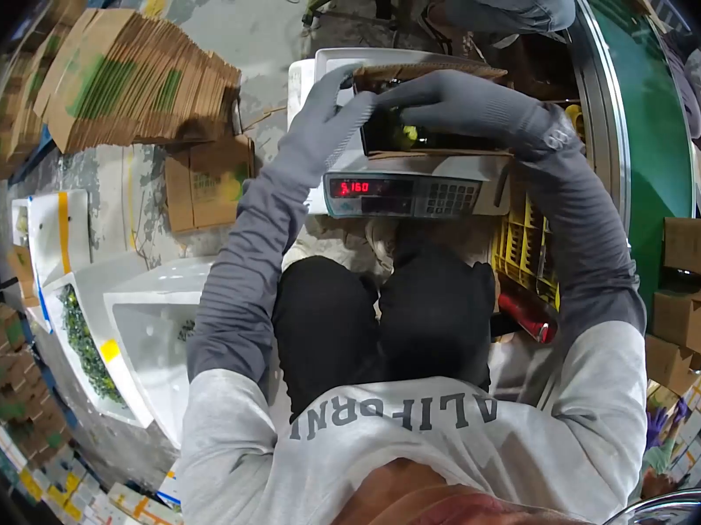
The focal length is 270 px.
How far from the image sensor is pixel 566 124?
0.498ft

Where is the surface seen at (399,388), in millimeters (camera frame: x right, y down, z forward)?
(49, 129, 252)

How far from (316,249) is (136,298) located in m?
0.440

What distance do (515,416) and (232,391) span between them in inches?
10.08

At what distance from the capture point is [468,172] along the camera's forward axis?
42.2cm

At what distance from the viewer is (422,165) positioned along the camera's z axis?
0.411m

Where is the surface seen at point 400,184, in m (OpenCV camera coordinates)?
(0.090, -0.141, 0.465)

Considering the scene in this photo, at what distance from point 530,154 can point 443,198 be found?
0.292 m

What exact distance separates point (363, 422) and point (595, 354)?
8.47 inches

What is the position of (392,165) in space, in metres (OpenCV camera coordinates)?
(0.068, -0.160, 0.419)

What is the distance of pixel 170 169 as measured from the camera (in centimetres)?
59.9

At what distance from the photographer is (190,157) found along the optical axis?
0.589 m

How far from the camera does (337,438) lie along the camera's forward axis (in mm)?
197

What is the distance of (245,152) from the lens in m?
0.592

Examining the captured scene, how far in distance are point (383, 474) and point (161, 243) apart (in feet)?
2.770

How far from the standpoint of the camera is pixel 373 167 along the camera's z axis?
0.422m

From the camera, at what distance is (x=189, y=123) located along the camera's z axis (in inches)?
17.88
